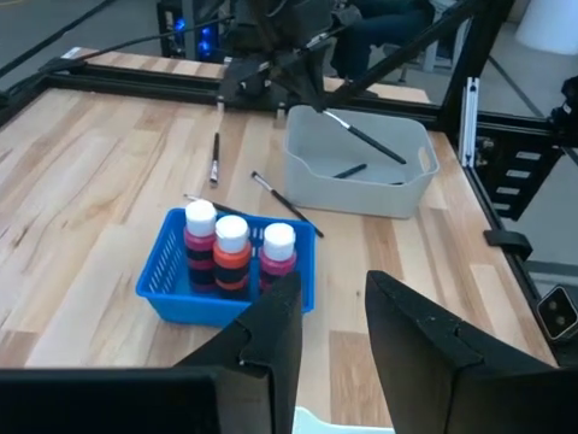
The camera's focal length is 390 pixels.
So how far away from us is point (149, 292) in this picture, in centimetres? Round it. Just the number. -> 33
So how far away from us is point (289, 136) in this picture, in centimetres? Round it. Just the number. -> 54
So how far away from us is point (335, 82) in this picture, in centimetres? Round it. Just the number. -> 83
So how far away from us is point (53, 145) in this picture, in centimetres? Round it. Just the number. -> 58
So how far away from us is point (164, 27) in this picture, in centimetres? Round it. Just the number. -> 239
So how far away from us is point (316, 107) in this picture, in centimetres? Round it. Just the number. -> 51
